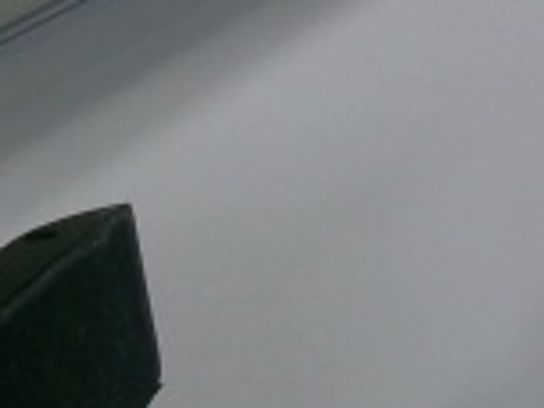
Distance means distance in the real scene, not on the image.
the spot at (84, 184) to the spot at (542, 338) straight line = 12.0 centimetres
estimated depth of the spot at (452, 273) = 17.9 centimetres
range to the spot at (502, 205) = 18.9 centimetres
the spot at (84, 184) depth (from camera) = 21.1 centimetres
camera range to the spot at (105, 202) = 20.6 centimetres
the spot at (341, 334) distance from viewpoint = 17.3 centimetres
